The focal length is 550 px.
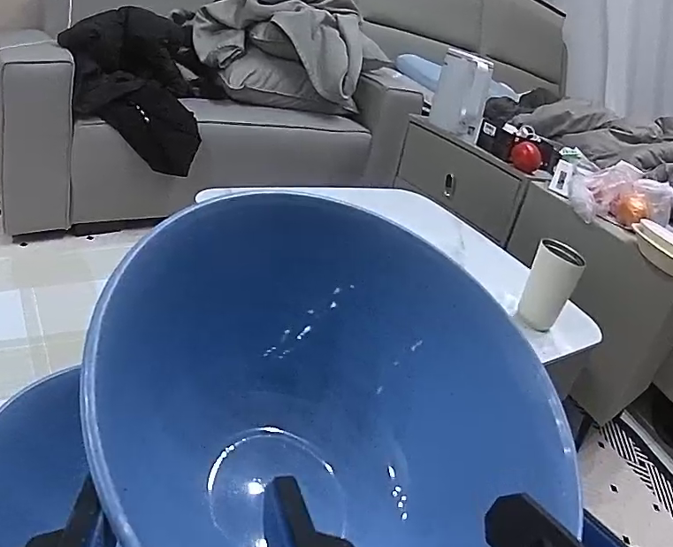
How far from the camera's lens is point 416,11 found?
3.163 m

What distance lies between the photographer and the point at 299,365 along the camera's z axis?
0.690ft

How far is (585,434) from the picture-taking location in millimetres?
1717

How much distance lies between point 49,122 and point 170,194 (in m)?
0.547

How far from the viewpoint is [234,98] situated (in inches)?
88.84

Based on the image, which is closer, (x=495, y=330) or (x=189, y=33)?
(x=495, y=330)

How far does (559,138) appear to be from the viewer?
2515 millimetres

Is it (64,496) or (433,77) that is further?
(433,77)

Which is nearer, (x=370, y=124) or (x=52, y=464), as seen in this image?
(x=52, y=464)

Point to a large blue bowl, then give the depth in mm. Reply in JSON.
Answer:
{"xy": [325, 377], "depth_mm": 213}

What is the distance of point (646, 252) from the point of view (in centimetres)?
140.7

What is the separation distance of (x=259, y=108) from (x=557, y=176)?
1.264 metres

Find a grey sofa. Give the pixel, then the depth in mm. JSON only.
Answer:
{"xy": [210, 129], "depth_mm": 1946}

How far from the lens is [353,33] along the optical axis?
2450 millimetres

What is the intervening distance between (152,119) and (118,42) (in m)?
0.333

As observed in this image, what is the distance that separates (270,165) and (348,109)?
58.1 centimetres

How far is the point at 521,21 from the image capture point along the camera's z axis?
3.729m

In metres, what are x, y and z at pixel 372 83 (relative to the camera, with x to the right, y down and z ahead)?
(0.204, -0.877, 2.429)

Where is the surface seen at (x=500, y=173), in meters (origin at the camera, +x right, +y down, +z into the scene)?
(0.580, -0.354, 1.817)
